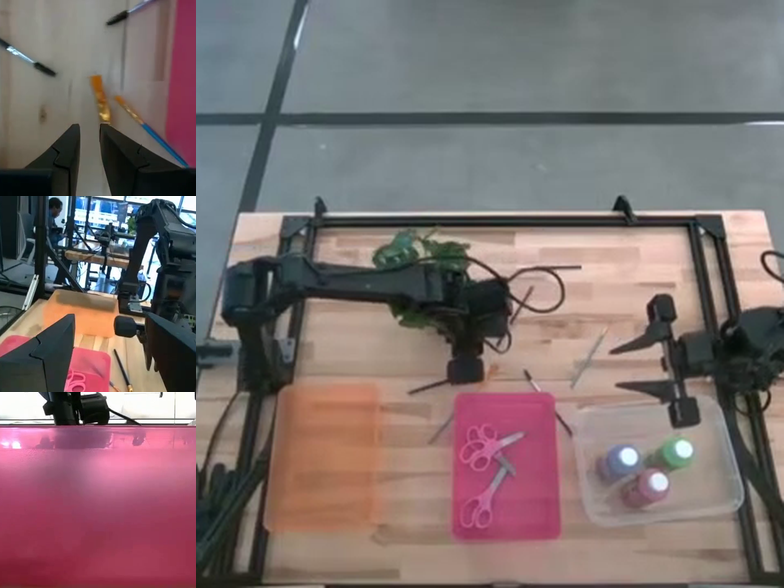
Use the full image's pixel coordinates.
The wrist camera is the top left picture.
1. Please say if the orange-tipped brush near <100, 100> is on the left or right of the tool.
right
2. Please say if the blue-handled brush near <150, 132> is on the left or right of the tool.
right
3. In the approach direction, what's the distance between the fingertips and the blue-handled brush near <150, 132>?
6.8 centimeters
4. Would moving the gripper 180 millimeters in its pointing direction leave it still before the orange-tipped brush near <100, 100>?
no
